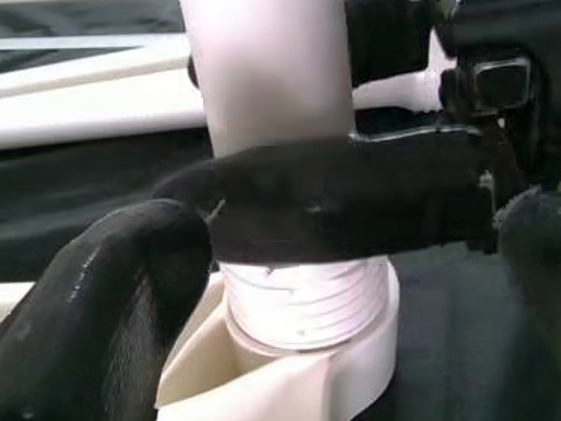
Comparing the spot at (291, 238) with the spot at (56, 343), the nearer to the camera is the spot at (56, 343).
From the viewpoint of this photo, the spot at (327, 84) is 15.1 centimeters away.
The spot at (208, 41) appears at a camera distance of 15.0 centimeters.
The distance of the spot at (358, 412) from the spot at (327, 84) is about 12.5 centimeters.
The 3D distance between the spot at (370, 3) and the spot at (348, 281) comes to 8.2 centimeters.
